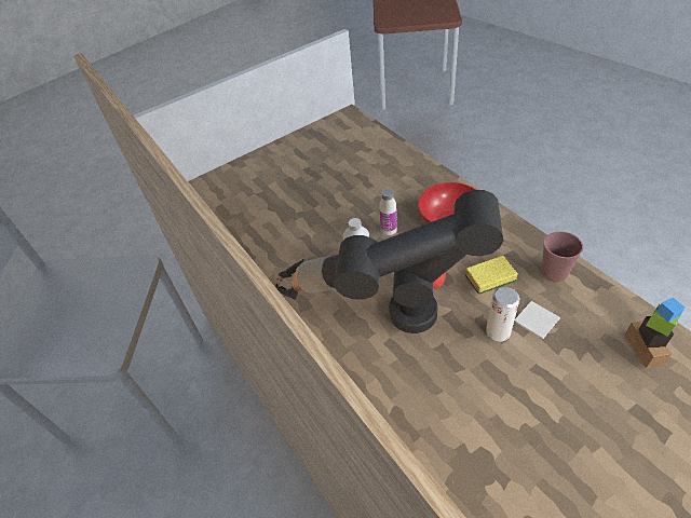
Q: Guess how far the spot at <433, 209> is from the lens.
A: Its depth is about 1.42 metres.
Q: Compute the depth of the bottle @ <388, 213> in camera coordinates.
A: About 1.32 metres.
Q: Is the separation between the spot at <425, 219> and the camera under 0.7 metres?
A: Nope
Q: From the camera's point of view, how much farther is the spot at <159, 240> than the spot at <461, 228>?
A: Roughly 1.43 metres farther from the camera.
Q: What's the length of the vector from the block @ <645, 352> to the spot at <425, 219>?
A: That's roughly 0.57 metres.
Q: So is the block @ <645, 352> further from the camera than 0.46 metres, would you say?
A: Yep
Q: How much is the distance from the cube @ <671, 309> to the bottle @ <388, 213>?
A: 0.65 metres
